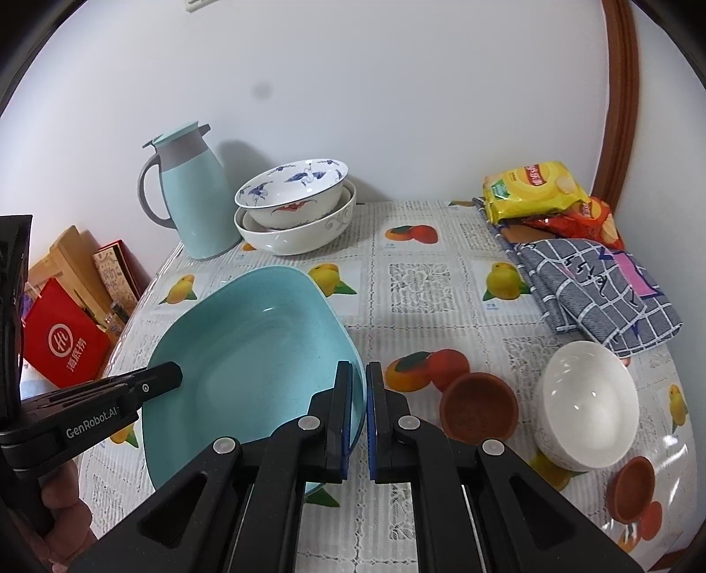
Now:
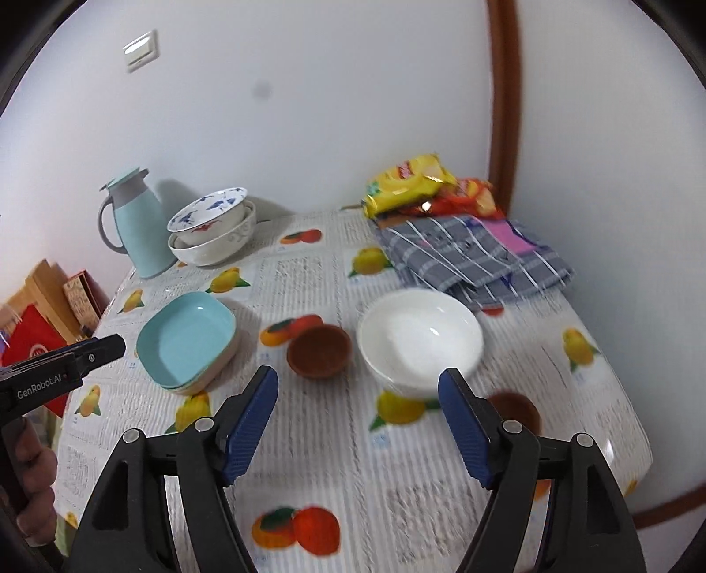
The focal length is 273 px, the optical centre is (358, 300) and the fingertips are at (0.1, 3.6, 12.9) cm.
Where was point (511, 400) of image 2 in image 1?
[641, 467]
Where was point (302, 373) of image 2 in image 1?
[461, 439]
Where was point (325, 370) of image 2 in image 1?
[491, 437]
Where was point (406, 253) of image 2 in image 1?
[560, 285]
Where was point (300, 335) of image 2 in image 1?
[455, 385]
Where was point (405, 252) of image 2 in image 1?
[558, 283]
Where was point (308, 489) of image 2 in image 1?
out of view
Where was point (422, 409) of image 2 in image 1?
[569, 477]
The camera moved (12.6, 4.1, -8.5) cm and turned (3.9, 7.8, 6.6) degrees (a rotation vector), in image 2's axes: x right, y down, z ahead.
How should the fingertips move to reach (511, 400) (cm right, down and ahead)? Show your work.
Match in image 1: (641, 467)
Lens distortion: too large to triangulate
Depth by eye ≈ 22.0 cm
Right of the camera ≈ 14.7 cm
Down from the camera ≈ 9.7 cm
From the fingertips = (right, down, depth) - fingertips = (14.7, 9.7, 22.0) - (0.1, 3.6, 12.9) = (14.6, 6.1, 9.1) cm
Between the fingers? no
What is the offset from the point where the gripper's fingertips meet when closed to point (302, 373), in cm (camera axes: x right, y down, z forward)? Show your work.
Match in image 1: (461, 439)
Lens distortion: too large to triangulate
Depth by eye ≈ 26.6 cm
Right of the camera ≈ -5.7 cm
Down from the camera ≈ 7.4 cm
From the fingertips = (right, down, depth) - fingertips = (-5.7, 7.4, 26.6) - (0.1, 3.6, 12.9) = (-5.8, 3.8, 13.7) cm
Between the fingers? no
